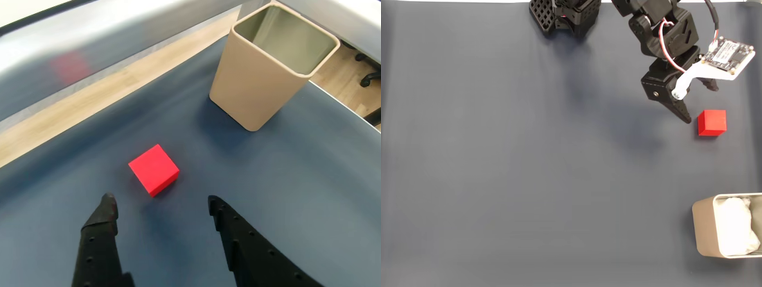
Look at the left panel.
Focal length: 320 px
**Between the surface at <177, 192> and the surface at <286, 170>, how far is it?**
0.092 m

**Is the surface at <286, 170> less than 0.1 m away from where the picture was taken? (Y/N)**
N

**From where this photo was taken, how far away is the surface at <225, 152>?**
0.256 m

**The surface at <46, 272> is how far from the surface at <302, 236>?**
0.185 m

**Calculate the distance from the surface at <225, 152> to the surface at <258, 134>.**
0.037 m

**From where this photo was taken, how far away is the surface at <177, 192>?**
0.231 m

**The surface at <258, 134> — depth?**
0.270 m

